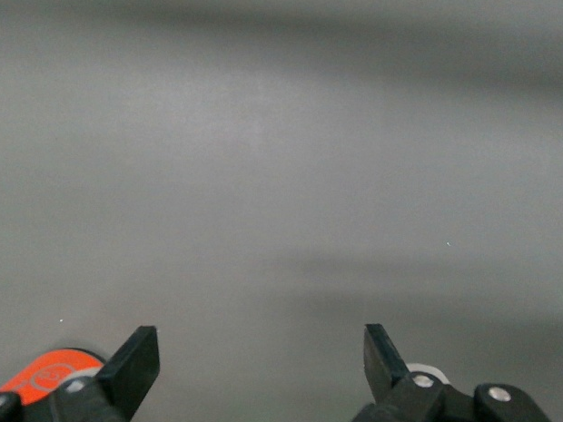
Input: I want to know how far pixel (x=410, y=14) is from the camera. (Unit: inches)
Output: 22.7 inches from the camera.
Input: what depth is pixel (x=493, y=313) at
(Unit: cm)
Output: It's about 63.1 centimetres away.
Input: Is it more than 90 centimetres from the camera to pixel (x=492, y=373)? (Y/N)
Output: N
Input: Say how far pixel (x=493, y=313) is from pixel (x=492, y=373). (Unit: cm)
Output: It's about 11.7 centimetres.
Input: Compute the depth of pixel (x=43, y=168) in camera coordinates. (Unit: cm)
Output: Somewhere near 62.2 centimetres.
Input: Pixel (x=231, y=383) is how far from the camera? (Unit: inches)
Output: Depth: 26.0 inches.
